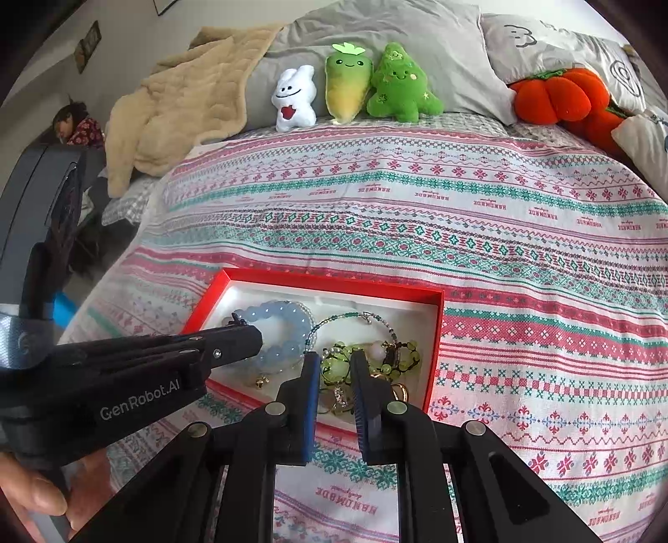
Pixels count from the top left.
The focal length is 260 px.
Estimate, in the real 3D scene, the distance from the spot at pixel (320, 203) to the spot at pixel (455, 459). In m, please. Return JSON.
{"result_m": 0.295}
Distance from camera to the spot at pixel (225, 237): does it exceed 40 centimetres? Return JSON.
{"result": false}
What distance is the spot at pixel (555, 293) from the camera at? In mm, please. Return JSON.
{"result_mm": 163}
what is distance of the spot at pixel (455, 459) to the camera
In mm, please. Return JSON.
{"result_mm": 61}
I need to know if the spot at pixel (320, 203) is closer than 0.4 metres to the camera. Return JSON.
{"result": true}
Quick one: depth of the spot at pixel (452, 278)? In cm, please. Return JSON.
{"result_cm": 20.0}
